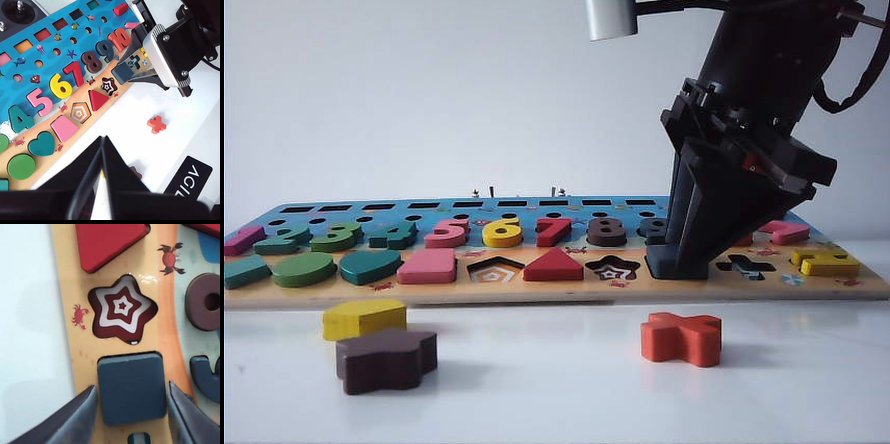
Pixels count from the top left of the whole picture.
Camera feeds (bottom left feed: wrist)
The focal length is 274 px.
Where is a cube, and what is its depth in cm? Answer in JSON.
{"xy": [131, 388], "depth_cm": 12.7}
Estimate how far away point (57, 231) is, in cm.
12.8
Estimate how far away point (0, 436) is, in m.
0.138
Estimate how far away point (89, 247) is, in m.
0.125
